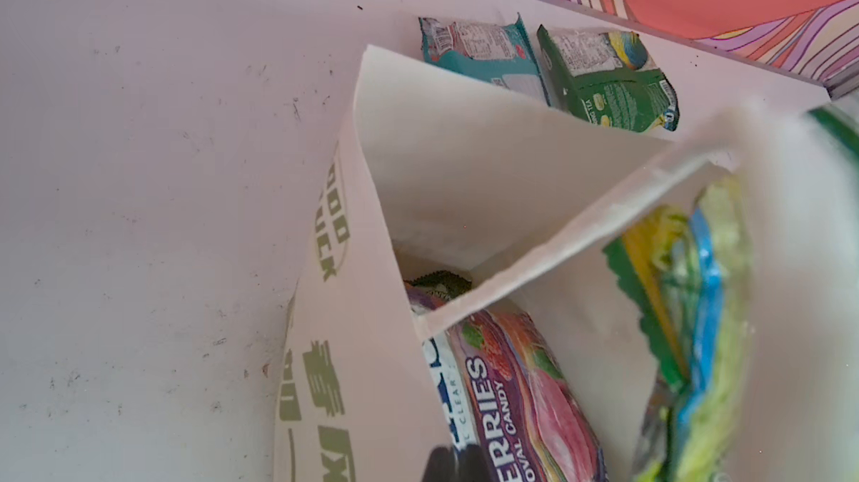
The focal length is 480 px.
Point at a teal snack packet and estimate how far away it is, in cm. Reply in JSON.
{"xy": [478, 49], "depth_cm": 47.2}
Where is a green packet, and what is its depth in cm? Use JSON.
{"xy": [617, 91], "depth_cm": 52.2}
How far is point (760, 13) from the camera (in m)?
0.682
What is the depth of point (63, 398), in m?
0.282
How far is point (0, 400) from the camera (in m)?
0.272
